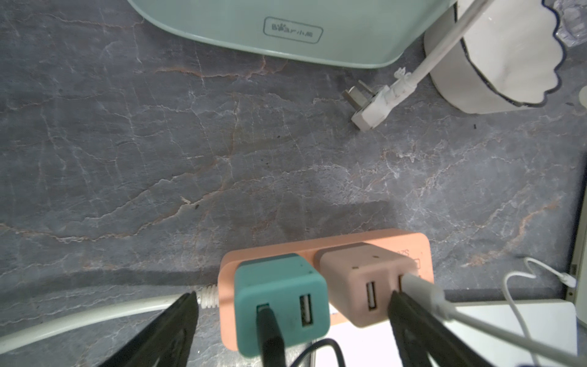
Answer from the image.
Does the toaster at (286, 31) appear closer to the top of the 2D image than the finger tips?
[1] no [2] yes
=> [2]
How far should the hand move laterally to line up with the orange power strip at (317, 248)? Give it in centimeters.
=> Right by 1.8 cm.
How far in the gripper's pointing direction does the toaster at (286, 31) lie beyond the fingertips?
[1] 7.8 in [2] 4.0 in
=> [2]
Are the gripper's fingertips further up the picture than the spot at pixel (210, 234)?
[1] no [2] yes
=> [1]
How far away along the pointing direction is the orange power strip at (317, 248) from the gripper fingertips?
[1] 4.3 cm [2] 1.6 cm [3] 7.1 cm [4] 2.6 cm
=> [1]
